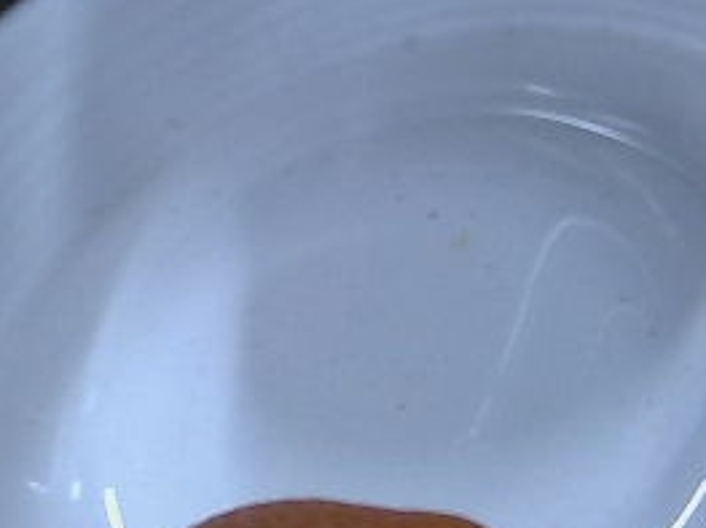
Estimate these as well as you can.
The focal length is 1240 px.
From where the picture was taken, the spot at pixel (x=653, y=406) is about 241 millimetres away.
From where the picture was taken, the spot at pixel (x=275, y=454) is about 226 millimetres away.
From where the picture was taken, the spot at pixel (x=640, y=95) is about 189 millimetres away.
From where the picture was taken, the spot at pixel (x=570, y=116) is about 193 millimetres away.
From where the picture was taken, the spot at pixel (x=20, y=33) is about 153 millimetres away.
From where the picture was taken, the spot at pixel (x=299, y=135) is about 182 millimetres away.
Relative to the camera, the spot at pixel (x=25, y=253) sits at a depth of 172 millimetres.
